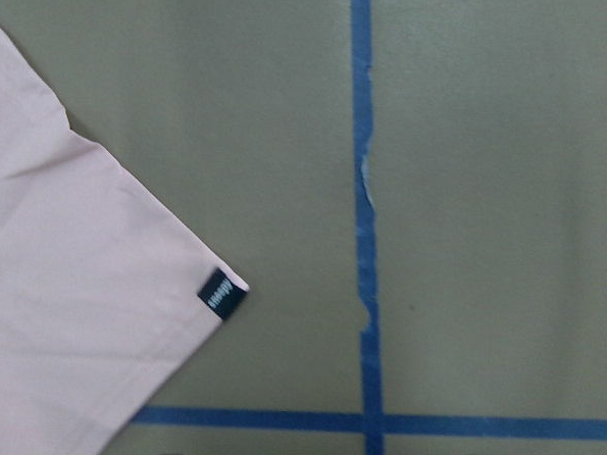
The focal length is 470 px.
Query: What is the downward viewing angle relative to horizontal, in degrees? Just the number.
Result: 84
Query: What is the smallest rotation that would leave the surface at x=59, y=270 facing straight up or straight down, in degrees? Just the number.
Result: 1
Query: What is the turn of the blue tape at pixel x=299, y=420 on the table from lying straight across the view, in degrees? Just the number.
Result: 2
